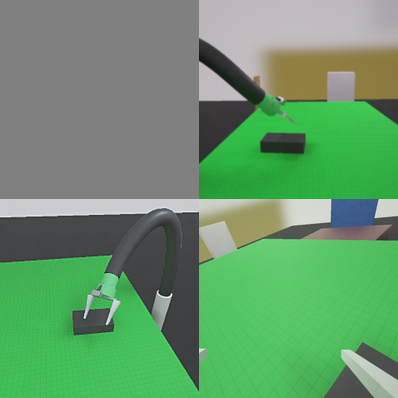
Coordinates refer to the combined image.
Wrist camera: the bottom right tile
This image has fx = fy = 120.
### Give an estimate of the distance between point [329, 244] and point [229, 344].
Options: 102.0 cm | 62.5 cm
62.5 cm

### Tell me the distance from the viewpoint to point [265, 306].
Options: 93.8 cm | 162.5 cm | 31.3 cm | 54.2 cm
31.3 cm

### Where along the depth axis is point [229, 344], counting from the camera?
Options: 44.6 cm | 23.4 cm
23.4 cm

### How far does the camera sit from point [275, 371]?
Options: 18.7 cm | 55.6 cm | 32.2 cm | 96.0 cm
18.7 cm

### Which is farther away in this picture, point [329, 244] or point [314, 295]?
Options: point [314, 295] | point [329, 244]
point [329, 244]

